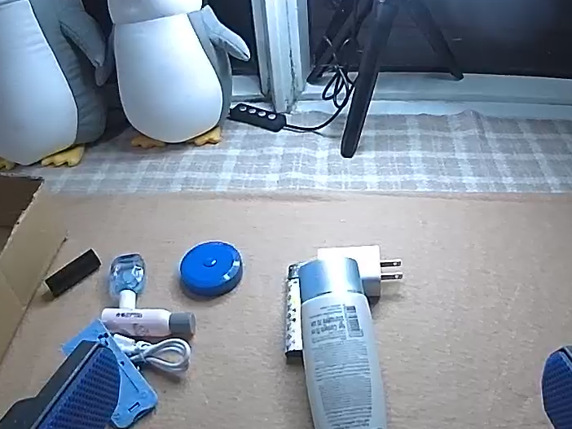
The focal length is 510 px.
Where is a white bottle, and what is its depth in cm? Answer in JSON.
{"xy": [341, 365], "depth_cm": 29.7}
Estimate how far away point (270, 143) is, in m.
0.539
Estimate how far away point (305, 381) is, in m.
0.303
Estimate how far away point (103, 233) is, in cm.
43.8
